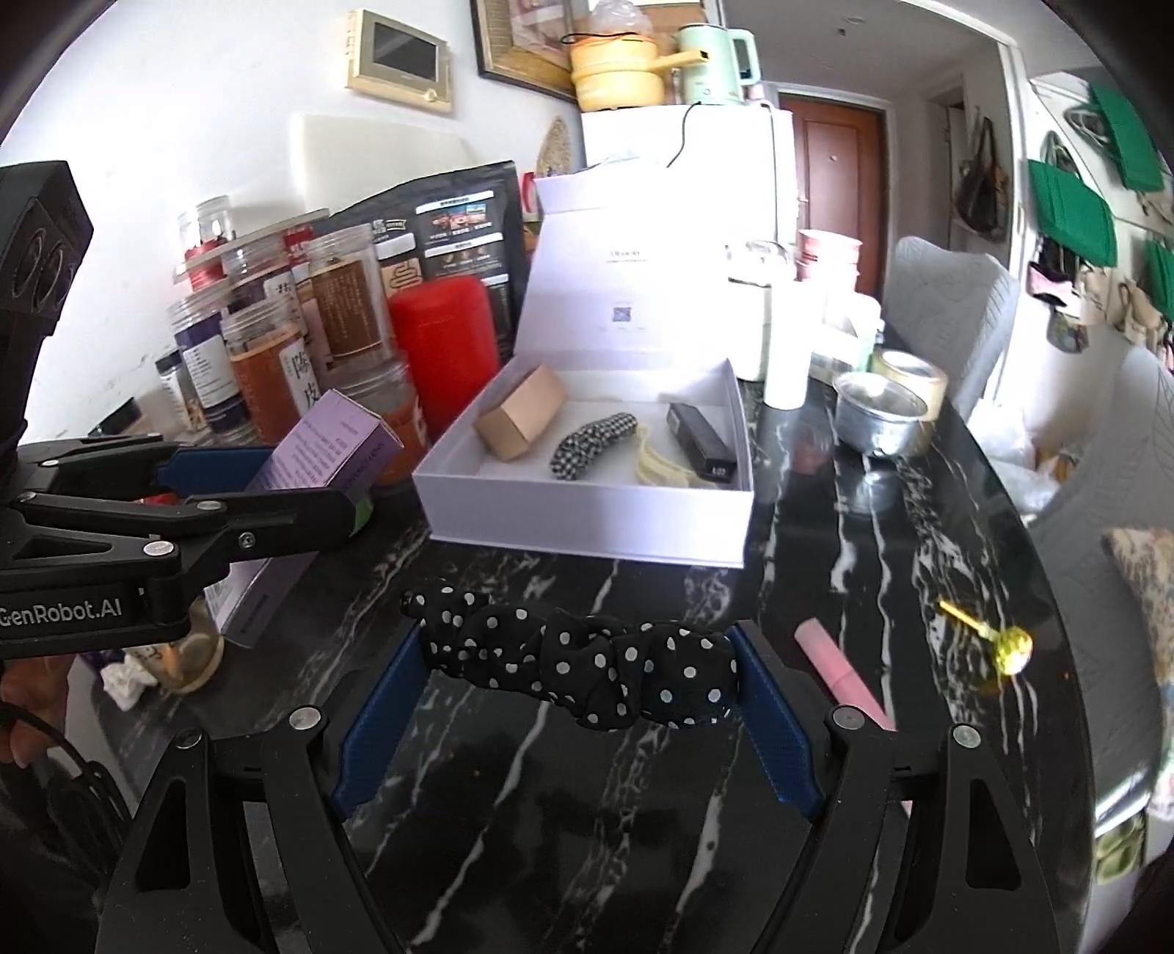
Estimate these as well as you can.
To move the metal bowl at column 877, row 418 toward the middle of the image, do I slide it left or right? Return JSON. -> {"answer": "left"}
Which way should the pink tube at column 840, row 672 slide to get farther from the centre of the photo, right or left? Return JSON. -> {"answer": "right"}
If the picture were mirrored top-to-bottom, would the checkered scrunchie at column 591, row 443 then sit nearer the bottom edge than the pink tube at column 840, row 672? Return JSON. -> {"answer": "yes"}
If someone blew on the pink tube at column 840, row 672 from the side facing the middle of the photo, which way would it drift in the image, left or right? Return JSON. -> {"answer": "right"}
